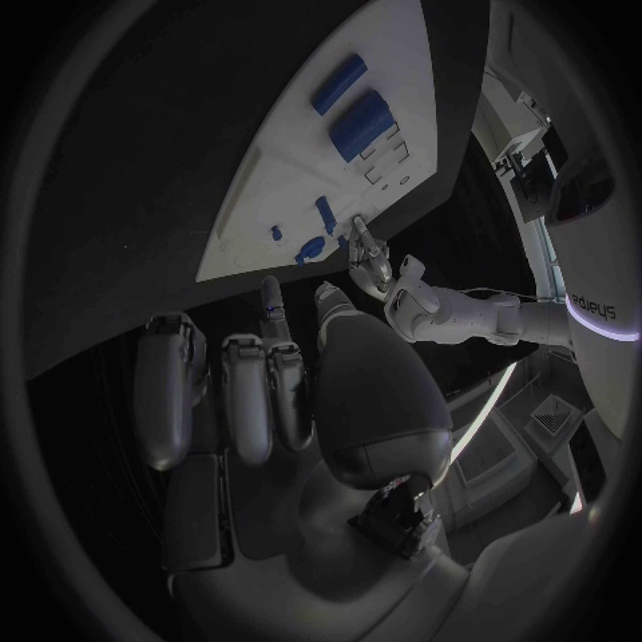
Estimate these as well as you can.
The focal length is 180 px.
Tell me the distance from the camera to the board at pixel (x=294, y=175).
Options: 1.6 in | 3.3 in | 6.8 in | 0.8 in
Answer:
6.8 in
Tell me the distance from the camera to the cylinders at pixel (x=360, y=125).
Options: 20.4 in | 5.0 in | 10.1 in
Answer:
5.0 in
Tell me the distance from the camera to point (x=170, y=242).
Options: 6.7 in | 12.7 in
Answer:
6.7 in
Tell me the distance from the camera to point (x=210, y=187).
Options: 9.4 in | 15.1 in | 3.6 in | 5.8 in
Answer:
5.8 in
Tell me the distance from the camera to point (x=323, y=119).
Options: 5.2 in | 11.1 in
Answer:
5.2 in
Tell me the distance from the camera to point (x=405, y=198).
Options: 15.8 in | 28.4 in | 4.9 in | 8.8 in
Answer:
15.8 in
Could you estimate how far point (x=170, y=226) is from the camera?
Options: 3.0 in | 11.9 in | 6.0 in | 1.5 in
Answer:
6.0 in
